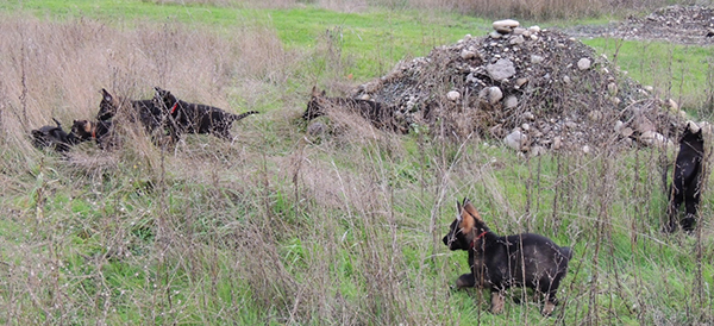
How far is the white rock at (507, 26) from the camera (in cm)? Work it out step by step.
Edge pixels: (492, 27), (520, 24)
Actual size ≈ 34.3 cm
Apparent size = √((520 - 492)² + (27 - 24)²) = 28 px
Focal length ≈ 580 px
Distance = focal length × actual size / apparent size = 580 × 34.3 / 28 = 710.5 cm
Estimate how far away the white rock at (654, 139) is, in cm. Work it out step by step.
Edge pixels: (640, 135), (668, 143)
Actual size ≈ 28.4 cm
Apparent size = √((668 - 640)² + (143 - 135)²) = 29 px
Distance = focal length × actual size / apparent size = 580 × 28.4 / 29 = 568.0 cm
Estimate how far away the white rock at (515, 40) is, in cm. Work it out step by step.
Edge pixels: (507, 40), (525, 38)
Actual size ≈ 21.5 cm
Apparent size = √((525 - 507)² + (40 - 38)²) = 18 px
Distance = focal length × actual size / apparent size = 580 × 21.5 / 18 = 692.8 cm
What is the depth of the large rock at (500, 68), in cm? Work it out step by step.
Edge pixels: (488, 76), (513, 64)
Actual size ≈ 31.5 cm
Apparent size = √((513 - 488)² + (76 - 64)²) = 28 px
Distance = focal length × actual size / apparent size = 580 × 31.5 / 28 = 652.5 cm
